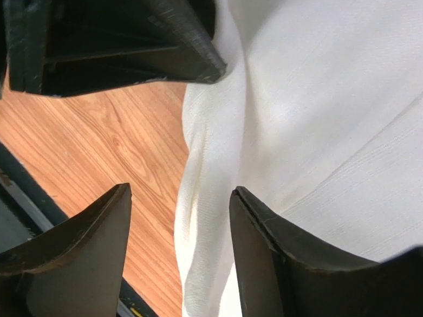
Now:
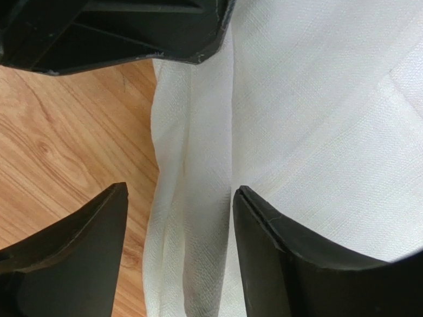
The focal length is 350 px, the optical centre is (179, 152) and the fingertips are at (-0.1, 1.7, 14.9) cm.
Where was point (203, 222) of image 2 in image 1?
[214, 217]
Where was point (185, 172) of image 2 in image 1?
[200, 172]
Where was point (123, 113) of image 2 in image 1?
[170, 119]
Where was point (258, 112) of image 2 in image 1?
[276, 121]
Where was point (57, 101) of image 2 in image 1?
[124, 108]
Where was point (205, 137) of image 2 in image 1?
[217, 143]
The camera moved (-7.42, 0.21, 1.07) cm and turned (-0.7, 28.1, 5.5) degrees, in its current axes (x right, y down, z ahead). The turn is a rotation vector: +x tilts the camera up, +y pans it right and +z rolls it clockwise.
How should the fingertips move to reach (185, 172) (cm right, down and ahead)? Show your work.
Same point in image 1: (200, 172)
Lens distortion: small
With the camera's turn undone = (200, 172) rotated by (0.7, -28.1, -5.5) degrees = (21, 176)
Shift in x = 21 − 185 = -164 px
Pixels from centre = 21 − 179 = -158 px
Depth = (focal length × move right − pixels from centre × move ahead) ÷ shift = (350 × (-7.42) − (-158) × 1.07) ÷ (-164) = (-2597 − (-169.06)) ÷ (-164) = -2427.94 ÷ (-164) = 14.8 cm
Right of the camera = (x − centre x) × depth ÷ focal length = (185 − 179) × 14.8 ÷ 350 = 0.3 cm
Down from the camera = (y − centre y) × depth ÷ focal length = (172 − 152) × 14.8 ÷ 350 = 0.8 cm
From the fingertips = (right, down, depth) − fingertips = (0.3, 0.8, 14.8) − (-0.1, 1.7, 14.9) = (0.4, -0.9, -0.1) cm
If I closed now, would that point be between the fingertips? maybe
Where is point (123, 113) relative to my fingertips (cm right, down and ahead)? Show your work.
Same point in image 1: (170, 119)
Lens distortion: small
With the camera's turn undone = (170, 119) rotated by (0.7, -28.1, -5.5) degrees = (-24, 120)
Shift in x = -24 − 123 = -147 px
Pixels from centre = -24 − 179 = -203 px
Depth = (focal length × move right − pixels from centre × move ahead) ÷ shift = (350 × (-7.42) − (-203) × 1.07) ÷ (-147) = (-2597 − (-217.21)) ÷ (-147) = -2379.79 ÷ (-147) = 16.2 cm
Right of the camera = (x − centre x) × depth ÷ focal length = (123 − 179) × 16.2 ÷ 350 = -2.6 cm
Down from the camera = (y − centre y) × depth ÷ focal length = (113 − 152) × 16.2 ÷ 350 = -1.8 cm
From the fingertips = (right, down, depth) − fingertips = (-2.6, -1.8, 16.2) − (-0.1, 1.7, 14.9) = (-2.5, -3.5, 1.3) cm
If I closed now, would that point be between the fingertips? no
